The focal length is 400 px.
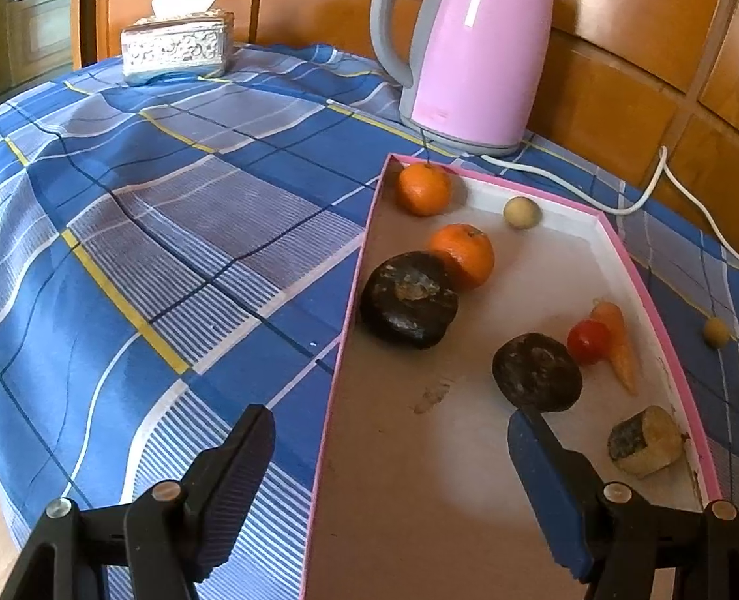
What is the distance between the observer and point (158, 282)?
0.675ft

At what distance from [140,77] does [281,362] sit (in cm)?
56.8

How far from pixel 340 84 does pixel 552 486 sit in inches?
22.14

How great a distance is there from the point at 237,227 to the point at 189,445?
0.150 meters

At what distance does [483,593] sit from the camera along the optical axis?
0.118 metres

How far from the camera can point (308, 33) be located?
61.8cm

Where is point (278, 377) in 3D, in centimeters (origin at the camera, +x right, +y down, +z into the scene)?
(-4.1, 3.5, 17.7)

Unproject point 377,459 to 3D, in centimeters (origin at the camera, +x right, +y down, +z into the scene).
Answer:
(0.3, 6.5, 15.6)

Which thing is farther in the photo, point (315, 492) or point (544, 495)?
point (315, 492)

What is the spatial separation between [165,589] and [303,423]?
118mm

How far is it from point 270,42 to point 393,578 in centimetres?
84.8

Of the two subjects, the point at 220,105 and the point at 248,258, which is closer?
the point at 248,258

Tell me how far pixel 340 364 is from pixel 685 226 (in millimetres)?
511

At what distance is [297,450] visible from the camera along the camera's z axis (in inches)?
6.07

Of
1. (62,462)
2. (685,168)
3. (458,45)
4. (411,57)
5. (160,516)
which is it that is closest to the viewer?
(160,516)

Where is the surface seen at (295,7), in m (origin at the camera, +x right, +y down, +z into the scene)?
(-0.147, -0.547, 0.596)

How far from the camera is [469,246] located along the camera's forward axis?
0.215 m

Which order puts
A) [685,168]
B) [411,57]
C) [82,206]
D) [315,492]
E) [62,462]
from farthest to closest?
[685,168] > [411,57] > [82,206] > [62,462] > [315,492]

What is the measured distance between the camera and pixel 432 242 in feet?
0.735

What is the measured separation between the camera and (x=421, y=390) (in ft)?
0.601

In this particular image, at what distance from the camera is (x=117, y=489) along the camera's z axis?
6.06 inches

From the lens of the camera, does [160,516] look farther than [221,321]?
No

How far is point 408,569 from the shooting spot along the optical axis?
0.408 ft
